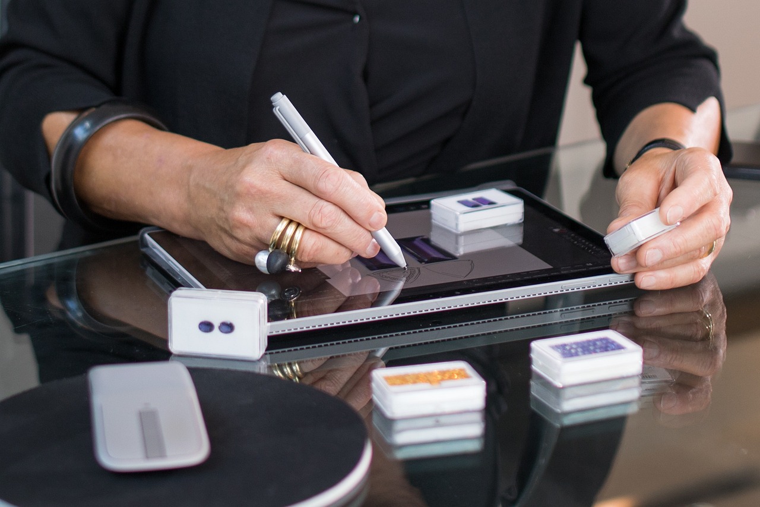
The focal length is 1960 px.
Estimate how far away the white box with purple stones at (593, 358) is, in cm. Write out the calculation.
Edges: (532, 366), (642, 349)
Actual span ≈ 6.5 cm
Apparent span = √((642 - 532)² + (366 - 349)²) = 111 px
Distance = focal length · actual span / apparent span = 1960 · 6.5 / 111 = 114.8 cm
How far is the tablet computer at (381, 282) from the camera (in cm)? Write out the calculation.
Edges: (183, 285), (594, 232)
Actual span ≈ 26.9 cm
Apparent span = √((594 - 183)² + (285 - 232)²) = 414 px
Distance = focal length · actual span / apparent span = 1960 · 26.9 / 414 = 127.4 cm
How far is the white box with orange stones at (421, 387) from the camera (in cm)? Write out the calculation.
Edges: (372, 395), (485, 384)
Actual span ≈ 6.3 cm
Apparent span = √((485 - 372)² + (395 - 384)²) = 114 px
Distance = focal length · actual span / apparent span = 1960 · 6.3 / 114 = 108.3 cm
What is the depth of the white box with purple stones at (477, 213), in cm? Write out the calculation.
Edges: (431, 218), (523, 202)
Actual span ≈ 6.6 cm
Apparent span = √((523 - 431)² + (218 - 202)²) = 93 px
Distance = focal length · actual span / apparent span = 1960 · 6.6 / 93 = 139.1 cm
